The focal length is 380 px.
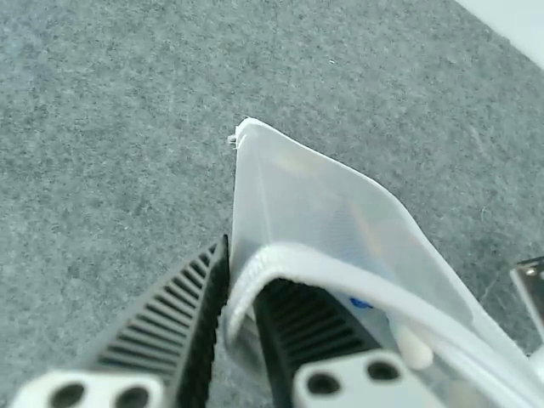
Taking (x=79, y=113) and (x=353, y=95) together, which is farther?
(x=353, y=95)

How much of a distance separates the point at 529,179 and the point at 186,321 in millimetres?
388

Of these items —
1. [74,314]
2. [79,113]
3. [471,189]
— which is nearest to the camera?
[74,314]

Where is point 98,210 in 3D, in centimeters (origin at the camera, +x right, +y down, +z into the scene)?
(-12.5, 0.3, 27.7)

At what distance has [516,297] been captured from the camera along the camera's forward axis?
327mm

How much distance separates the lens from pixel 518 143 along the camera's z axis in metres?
0.381

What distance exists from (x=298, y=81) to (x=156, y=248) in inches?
7.58

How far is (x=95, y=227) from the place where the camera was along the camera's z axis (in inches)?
10.74

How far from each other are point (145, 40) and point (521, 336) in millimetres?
399

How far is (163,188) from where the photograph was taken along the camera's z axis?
11.49 inches

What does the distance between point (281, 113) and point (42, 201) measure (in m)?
0.197

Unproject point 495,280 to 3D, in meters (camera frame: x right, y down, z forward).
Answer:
(0.190, 0.063, 0.327)

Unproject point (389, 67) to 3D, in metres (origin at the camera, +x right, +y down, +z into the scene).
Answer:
(0.114, -0.135, 0.376)

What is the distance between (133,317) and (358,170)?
10.60 inches

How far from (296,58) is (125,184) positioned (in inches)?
7.50

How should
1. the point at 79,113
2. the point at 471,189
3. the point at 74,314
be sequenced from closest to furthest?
the point at 74,314
the point at 79,113
the point at 471,189

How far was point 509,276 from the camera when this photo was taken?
13.04 inches

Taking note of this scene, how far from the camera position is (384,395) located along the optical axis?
0.070 meters

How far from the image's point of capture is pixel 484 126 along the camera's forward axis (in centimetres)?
37.8

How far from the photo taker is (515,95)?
15.73 inches

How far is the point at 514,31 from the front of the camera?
15.93 inches

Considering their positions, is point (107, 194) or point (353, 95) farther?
point (353, 95)

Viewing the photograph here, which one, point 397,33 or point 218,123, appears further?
point 397,33
